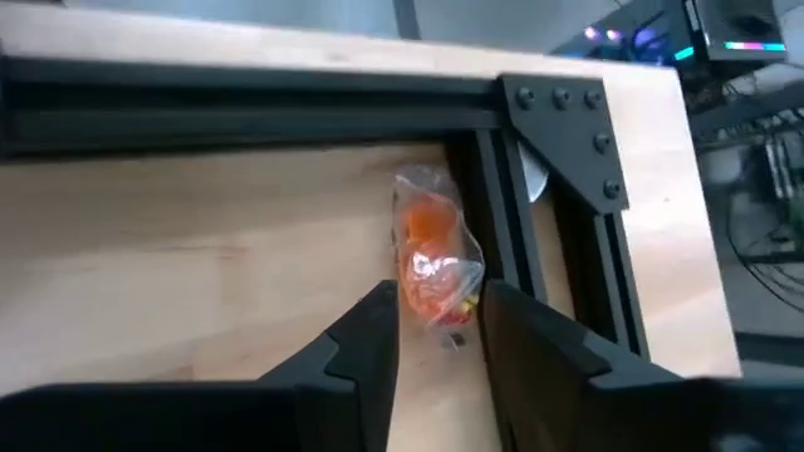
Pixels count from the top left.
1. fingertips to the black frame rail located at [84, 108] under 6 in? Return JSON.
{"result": true}
